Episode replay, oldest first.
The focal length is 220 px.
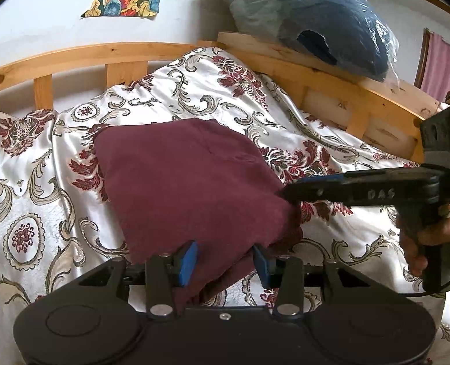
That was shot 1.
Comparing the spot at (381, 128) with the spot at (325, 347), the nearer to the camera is the spot at (325, 347).
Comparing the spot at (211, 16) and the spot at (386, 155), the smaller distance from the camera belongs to the spot at (386, 155).
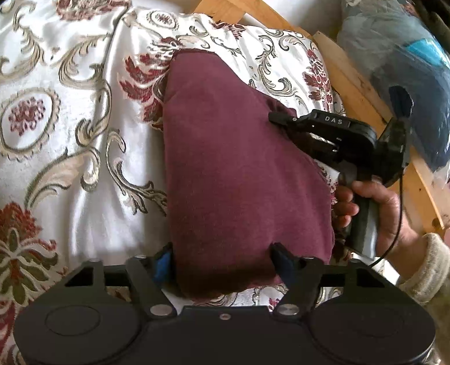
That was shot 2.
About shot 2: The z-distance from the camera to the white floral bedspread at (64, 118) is 140 mm.
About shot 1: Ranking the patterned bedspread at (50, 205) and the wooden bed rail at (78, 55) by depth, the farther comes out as the wooden bed rail.
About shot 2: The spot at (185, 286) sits 131 mm from the camera.
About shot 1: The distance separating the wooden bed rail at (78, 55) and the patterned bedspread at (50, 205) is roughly 368 mm.
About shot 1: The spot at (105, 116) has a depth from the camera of 365 mm.
